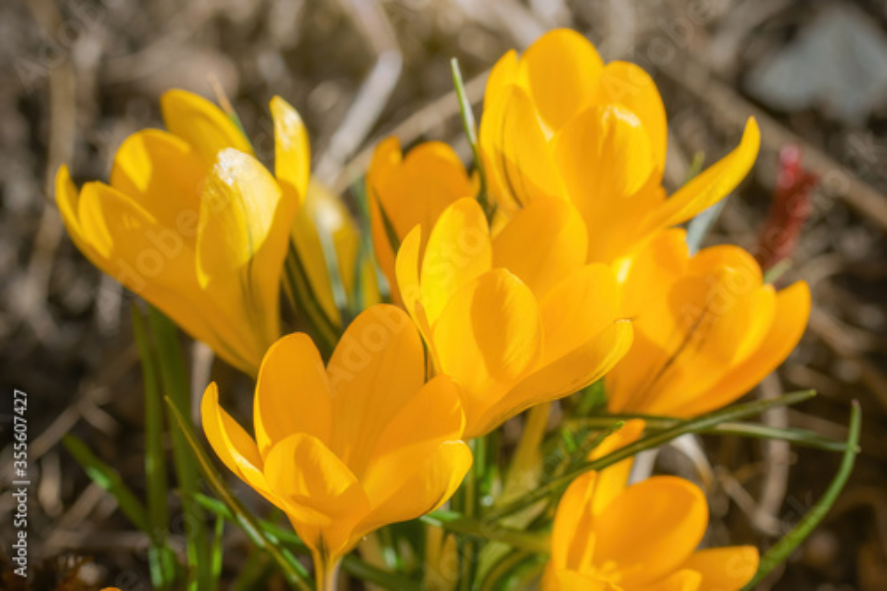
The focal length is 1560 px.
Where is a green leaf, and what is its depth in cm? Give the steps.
Location: (648, 444)
Edge pixels: (485, 519), (811, 391)
Size in the image = sqrt((811 - 485)^2 + (519 - 391)^2) = 350 px
True size ≈ 6.0 cm
Distance = focal length * true size / size in the image = 1560 * 6.0 / 350 = 26.7 cm
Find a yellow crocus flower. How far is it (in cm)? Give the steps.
Location: (348, 435)
Edge pixels: (238, 474), (458, 396)
Size in the image = sqrt((458 - 238)^2 + (474 - 396)^2) = 233 px
True size ≈ 3.6 cm
Distance = focal length * true size / size in the image = 1560 * 3.6 / 233 = 24.1 cm
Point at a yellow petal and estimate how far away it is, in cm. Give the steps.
Location: (243, 245)
Edge pixels: (235, 149), (254, 364)
Size in the image = sqrt((254 - 235)^2 + (364 - 149)^2) = 216 px
True size ≈ 3.5 cm
Distance = focal length * true size / size in the image = 1560 * 3.5 / 216 = 25.3 cm
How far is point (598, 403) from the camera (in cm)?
28.8
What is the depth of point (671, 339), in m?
0.264
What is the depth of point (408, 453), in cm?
23.4
